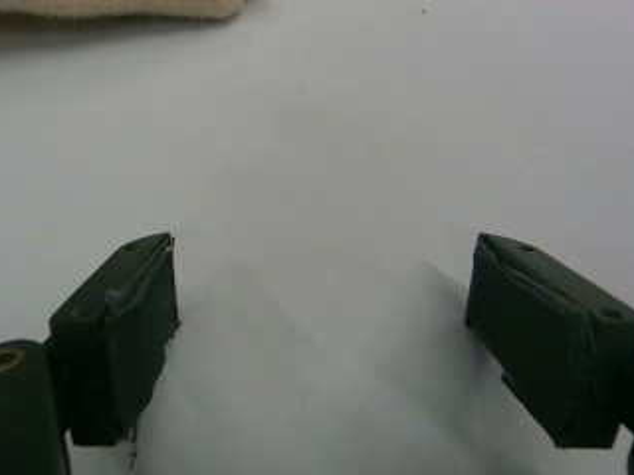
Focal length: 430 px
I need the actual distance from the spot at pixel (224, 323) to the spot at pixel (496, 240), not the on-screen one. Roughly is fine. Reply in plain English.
Roughly 0.06 m in a straight line.
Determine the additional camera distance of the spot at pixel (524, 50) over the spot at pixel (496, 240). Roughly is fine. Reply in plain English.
Roughly 0.07 m farther from the camera.
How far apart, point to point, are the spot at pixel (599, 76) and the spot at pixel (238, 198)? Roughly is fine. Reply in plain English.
0.13 m
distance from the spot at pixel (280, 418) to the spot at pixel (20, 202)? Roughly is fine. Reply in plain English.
They're about 0.09 m apart.
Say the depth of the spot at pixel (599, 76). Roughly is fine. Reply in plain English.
The depth is 0.16 m.
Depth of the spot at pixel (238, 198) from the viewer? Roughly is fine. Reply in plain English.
The camera is 0.12 m from the spot at pixel (238, 198).
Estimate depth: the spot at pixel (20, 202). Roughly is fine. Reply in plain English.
About 0.12 m.
